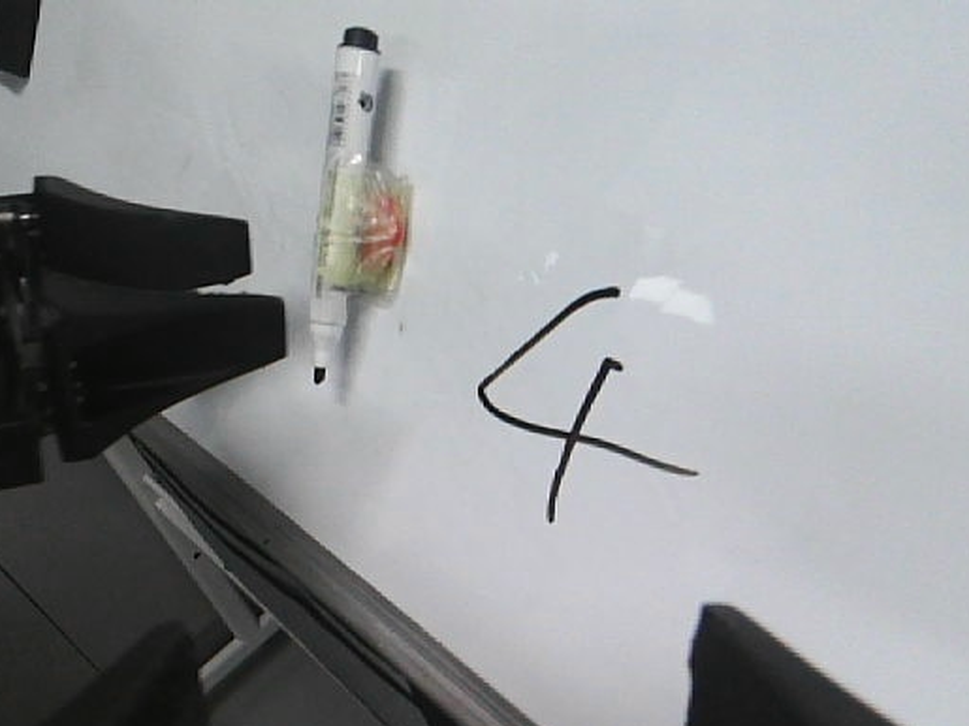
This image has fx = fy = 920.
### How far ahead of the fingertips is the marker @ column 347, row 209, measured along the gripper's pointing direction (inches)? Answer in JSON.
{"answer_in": 9.9}

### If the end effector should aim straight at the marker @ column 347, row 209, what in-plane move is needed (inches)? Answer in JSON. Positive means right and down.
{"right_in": -1.3, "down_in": -1.1}

